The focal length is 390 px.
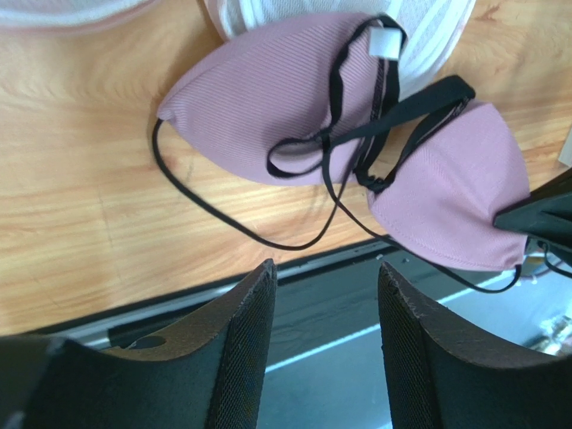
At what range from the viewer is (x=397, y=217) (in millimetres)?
309

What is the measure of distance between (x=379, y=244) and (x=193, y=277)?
0.610ft

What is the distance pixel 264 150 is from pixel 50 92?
0.384ft

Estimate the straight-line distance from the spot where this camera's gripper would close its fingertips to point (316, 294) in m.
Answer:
0.254

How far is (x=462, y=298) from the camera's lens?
530 mm

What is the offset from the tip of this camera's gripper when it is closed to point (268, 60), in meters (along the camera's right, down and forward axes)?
(-0.025, -0.108, 0.073)

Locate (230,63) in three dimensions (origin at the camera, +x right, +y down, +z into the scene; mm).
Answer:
(-30, -83, 219)

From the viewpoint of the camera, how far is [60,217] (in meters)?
0.251

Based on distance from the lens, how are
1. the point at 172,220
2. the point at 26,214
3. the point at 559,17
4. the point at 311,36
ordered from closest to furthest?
the point at 311,36
the point at 26,214
the point at 172,220
the point at 559,17

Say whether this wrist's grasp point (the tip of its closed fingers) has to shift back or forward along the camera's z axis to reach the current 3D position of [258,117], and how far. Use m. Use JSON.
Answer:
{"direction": "forward", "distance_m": 0.093}

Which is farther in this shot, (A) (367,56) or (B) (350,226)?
(B) (350,226)

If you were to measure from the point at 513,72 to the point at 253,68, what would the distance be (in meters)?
0.247

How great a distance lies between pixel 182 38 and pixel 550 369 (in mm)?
229

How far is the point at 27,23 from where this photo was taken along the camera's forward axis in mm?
192

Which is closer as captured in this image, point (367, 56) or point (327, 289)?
point (367, 56)

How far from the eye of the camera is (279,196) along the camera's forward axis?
30.7 cm

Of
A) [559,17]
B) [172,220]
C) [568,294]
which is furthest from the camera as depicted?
[568,294]

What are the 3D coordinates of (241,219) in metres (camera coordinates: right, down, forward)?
(-0.033, 0.004, 0.305)

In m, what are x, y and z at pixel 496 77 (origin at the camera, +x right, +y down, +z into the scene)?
(0.183, -0.120, 0.319)

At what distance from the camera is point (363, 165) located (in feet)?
0.915

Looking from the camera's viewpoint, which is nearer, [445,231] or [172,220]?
[172,220]

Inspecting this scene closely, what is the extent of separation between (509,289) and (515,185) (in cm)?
35.9

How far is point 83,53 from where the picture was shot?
20.7 centimetres

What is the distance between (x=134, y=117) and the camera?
23.3 centimetres

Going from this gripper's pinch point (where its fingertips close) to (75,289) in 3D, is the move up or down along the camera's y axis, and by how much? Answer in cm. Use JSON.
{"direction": "down", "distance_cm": 3.2}

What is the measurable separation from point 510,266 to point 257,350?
0.927 feet

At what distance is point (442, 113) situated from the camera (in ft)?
0.895
